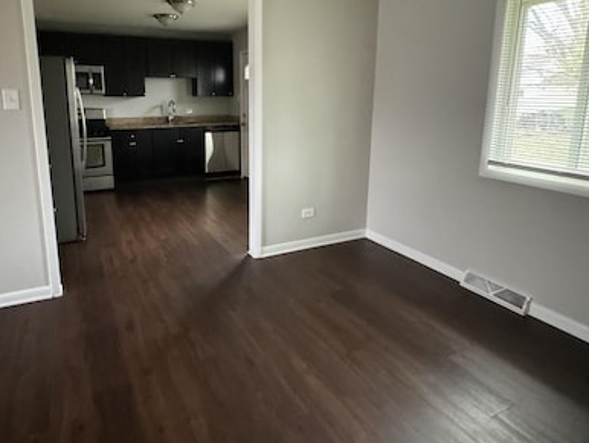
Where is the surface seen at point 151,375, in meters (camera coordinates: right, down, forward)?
(-0.75, 0.76, 2.03)

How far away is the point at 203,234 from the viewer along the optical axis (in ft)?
12.9

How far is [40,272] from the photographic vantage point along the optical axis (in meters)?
2.56

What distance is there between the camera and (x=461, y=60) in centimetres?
281

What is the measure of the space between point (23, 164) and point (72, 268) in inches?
42.2

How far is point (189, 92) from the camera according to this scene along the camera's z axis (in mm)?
6342

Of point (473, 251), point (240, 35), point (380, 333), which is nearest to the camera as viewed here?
point (380, 333)

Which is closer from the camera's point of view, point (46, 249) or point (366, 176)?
point (46, 249)

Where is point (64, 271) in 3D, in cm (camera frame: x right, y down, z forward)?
(-187, 38, 300)

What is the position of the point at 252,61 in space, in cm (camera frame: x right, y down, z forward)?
(-35, -131, 297)

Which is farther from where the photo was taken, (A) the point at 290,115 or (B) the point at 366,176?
(B) the point at 366,176

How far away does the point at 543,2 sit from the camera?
238 cm

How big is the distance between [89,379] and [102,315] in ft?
1.97

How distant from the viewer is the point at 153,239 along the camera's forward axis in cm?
376

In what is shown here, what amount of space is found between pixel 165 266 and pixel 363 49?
258 cm

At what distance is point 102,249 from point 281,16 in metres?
2.60

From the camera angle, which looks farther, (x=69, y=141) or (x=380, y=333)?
(x=69, y=141)

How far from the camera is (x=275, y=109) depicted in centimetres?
312

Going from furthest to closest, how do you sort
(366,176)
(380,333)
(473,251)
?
(366,176) > (473,251) > (380,333)

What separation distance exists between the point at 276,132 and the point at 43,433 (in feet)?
7.97

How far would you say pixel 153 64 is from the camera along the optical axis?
5659 mm

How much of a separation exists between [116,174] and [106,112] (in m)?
1.14

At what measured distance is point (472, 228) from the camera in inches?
120
